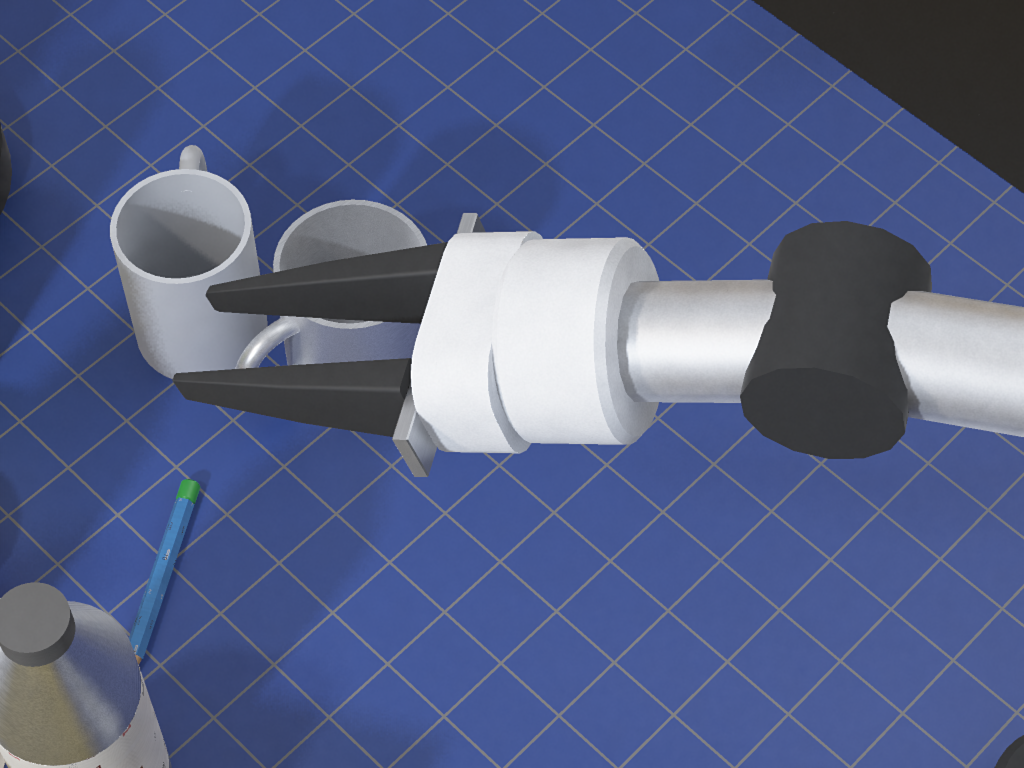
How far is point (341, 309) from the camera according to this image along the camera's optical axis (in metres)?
0.805

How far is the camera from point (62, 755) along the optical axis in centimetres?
87.5

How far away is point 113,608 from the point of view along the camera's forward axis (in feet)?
3.398

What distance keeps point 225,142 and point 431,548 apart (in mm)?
273

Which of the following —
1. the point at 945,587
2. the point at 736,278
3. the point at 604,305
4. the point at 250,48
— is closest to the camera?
the point at 604,305

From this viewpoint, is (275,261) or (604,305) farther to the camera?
(275,261)

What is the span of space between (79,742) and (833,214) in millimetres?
508

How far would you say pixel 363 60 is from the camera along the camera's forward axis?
1.213m

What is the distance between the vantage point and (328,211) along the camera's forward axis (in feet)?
3.493

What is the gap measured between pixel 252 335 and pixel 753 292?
0.432 metres

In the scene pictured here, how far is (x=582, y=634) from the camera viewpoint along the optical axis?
1.031 metres

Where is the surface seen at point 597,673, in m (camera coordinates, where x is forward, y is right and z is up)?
(1.020, 0.040, -0.136)

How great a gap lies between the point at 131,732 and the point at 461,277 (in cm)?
27.2

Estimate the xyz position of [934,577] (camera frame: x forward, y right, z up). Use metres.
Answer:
(1.048, 0.204, -0.093)

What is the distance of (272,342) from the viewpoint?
1035 mm

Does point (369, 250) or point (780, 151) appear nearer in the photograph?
point (369, 250)

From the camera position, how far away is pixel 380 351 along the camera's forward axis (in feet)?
3.438
